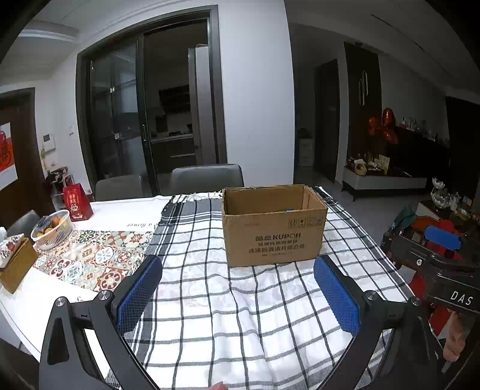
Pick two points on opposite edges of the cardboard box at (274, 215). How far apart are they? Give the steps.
Physical size ≈ 20.5 cm
Edges: (273, 185), (277, 263)
Apparent size = √((277 − 273)² + (263 − 185)²) = 78 px
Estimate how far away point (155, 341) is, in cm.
25.2
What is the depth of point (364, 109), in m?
1.895
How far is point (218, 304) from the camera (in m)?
0.340
